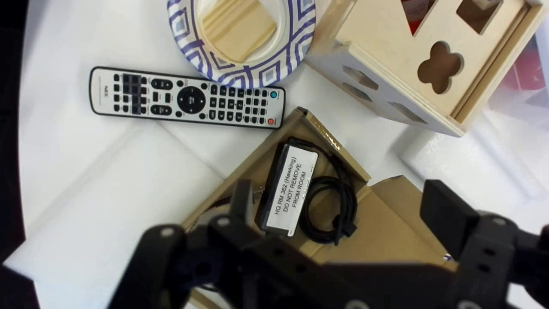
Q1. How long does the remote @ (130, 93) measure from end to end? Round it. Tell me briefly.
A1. Looks like 22 centimetres.

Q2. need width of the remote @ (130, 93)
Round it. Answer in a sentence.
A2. I'd say 5 centimetres.

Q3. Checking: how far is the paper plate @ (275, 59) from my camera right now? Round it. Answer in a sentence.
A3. I'd estimate 36 centimetres.

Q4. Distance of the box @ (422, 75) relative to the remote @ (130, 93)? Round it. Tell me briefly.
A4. Best guess: 30 centimetres.

